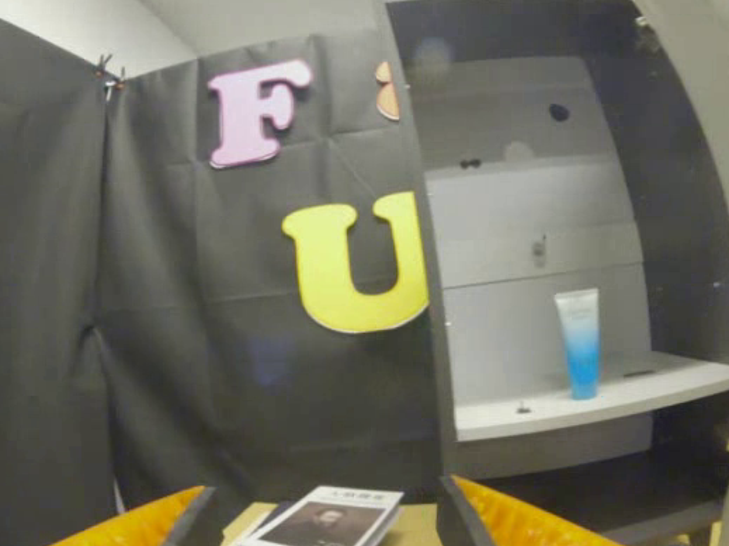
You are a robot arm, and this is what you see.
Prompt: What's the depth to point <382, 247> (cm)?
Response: 103.5

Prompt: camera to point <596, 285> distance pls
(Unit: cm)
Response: 71.6

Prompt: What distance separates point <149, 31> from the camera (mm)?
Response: 2105

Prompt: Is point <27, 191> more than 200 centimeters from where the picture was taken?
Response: no

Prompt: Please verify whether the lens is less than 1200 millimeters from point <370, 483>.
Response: yes

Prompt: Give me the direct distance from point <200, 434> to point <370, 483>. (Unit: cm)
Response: 45.1

